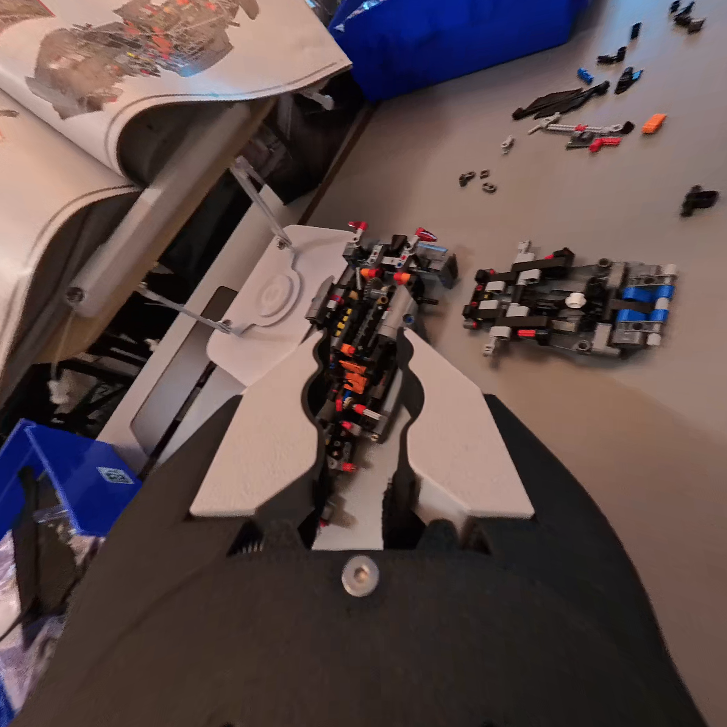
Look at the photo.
<question>depth from camera for the grey table near (x=606, y=447)
Tell me briefly.</question>
<answer>The range from the camera to the grey table near (x=606, y=447) is 18.9 cm.</answer>
<question>depth from camera for the long lego chassis near (x=370, y=326)
Tell me briefly.</question>
<answer>The range from the camera to the long lego chassis near (x=370, y=326) is 27.1 cm.</answer>
<question>depth from camera for the spot at pixel (x=430, y=97)
Tell me briefly.</question>
<answer>The range from the camera to the spot at pixel (x=430, y=97) is 41.1 cm.</answer>
<question>depth from camera for the spot at pixel (x=468, y=64)
Tell me briefly.</question>
<answer>The range from the camera to the spot at pixel (x=468, y=64) is 37.9 cm.</answer>
<question>depth from camera for the spot at pixel (x=62, y=81)
Tell me briefly.</question>
<answer>The range from the camera to the spot at pixel (x=62, y=81) is 18.9 cm.</answer>
<question>depth from camera for the spot at pixel (x=707, y=232)
Tell me briefly.</question>
<answer>The range from the camera to the spot at pixel (x=707, y=232) is 20.5 cm.</answer>
